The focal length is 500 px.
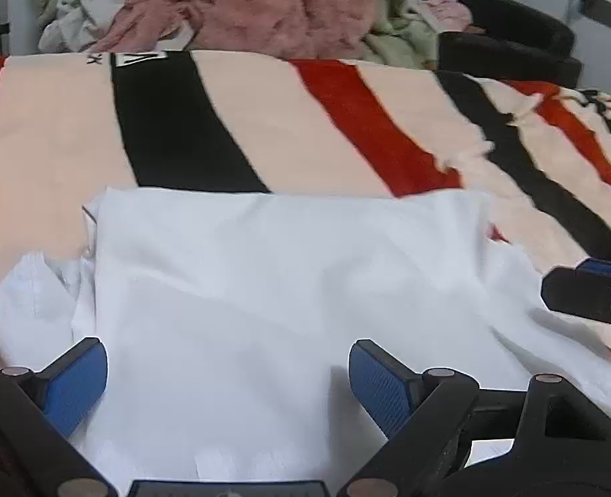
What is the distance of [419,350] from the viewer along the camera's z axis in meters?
0.21

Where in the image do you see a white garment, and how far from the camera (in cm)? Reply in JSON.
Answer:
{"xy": [277, 291], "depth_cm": 21.3}

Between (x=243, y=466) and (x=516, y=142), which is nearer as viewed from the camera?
(x=243, y=466)

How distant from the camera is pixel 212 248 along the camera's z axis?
226 millimetres

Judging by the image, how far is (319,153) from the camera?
0.41 m

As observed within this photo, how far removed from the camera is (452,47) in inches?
46.38

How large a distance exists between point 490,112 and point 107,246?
0.55m

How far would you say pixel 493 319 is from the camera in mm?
242

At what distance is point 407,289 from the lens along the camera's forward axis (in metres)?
0.23

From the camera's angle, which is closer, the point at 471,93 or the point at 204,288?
the point at 204,288

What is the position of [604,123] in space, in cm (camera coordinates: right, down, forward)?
(53.4, -20.8, 73.8)

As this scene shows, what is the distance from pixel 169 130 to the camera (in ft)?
1.27

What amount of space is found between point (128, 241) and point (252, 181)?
150mm

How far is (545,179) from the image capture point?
0.53m

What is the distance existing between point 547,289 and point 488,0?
1.88 m

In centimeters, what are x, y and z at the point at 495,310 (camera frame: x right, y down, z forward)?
(10.1, 3.3, 24.9)

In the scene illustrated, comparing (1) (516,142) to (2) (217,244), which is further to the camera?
(1) (516,142)

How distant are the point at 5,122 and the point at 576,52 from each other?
1845 mm

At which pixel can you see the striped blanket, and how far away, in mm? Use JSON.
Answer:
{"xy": [52, 138], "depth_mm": 337}
